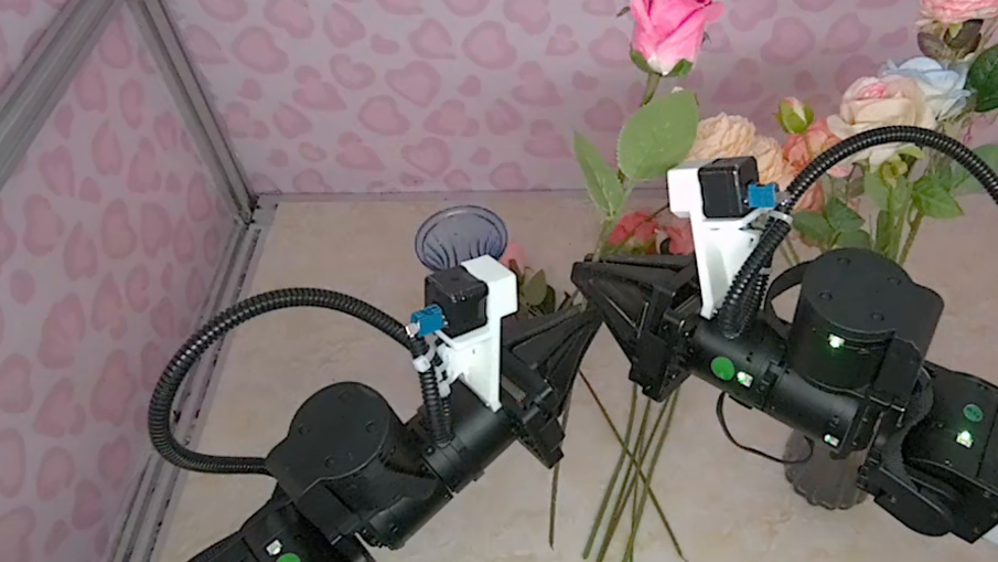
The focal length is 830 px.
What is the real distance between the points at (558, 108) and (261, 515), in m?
0.758
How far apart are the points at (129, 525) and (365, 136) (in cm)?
57.7
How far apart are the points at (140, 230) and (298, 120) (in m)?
0.257
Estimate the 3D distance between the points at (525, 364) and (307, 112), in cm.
76.8
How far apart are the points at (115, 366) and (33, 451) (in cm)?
15.5
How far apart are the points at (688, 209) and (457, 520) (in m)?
0.575
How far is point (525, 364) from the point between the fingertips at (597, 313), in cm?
8.0
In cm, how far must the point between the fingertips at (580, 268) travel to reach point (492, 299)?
9.6
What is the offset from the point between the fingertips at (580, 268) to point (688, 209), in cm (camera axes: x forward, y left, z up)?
-8.0, -6.5, 3.5
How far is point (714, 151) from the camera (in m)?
0.661
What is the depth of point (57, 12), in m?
0.865
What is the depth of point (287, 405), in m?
1.022
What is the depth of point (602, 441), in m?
0.977
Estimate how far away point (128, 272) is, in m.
1.004
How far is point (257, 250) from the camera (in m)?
1.202
